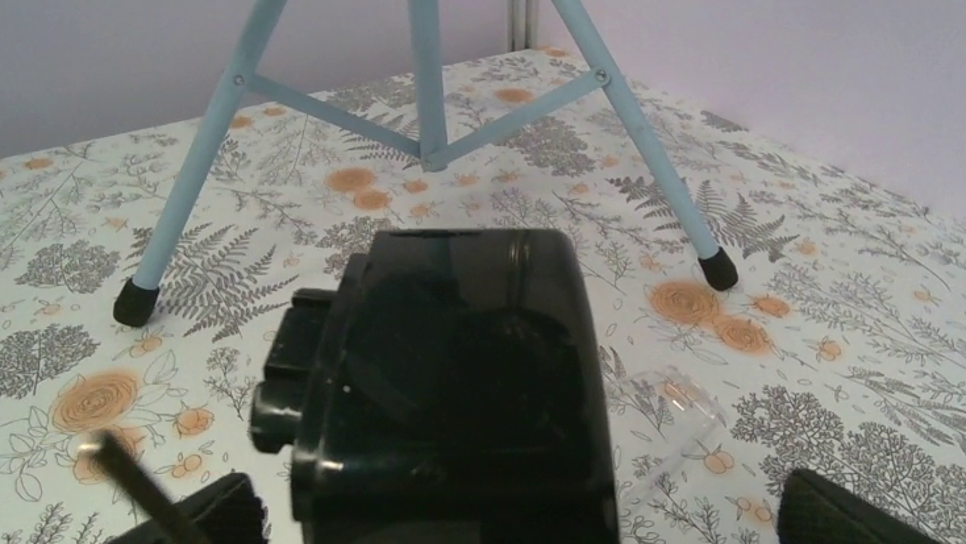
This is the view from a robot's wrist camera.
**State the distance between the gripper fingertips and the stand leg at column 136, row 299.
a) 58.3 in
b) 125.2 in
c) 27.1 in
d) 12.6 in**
d) 12.6 in

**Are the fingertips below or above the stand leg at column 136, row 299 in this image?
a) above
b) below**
b) below

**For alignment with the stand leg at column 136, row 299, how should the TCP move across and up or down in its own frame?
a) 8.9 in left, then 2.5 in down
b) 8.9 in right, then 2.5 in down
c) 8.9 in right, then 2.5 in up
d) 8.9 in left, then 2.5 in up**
a) 8.9 in left, then 2.5 in down

